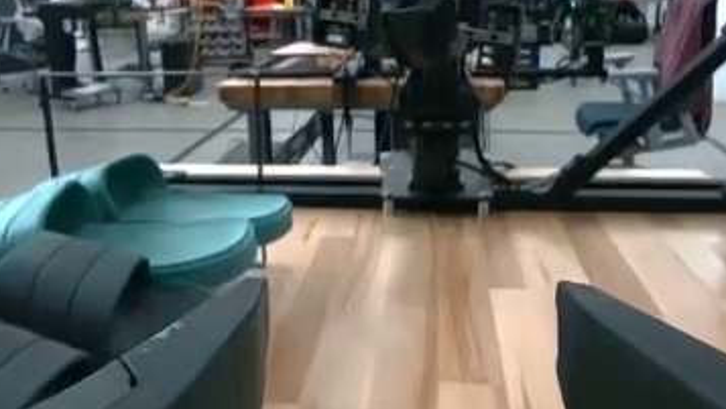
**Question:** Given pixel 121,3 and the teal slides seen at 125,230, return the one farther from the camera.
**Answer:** pixel 121,3

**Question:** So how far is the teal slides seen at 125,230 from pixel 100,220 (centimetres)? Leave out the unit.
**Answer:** 3.2

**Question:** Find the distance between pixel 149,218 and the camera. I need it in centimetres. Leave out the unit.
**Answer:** 53.2

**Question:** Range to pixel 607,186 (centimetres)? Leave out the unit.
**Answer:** 77.5

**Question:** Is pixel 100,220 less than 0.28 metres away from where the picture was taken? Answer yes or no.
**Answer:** no

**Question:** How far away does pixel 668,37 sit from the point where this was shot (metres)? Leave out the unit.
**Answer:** 2.892

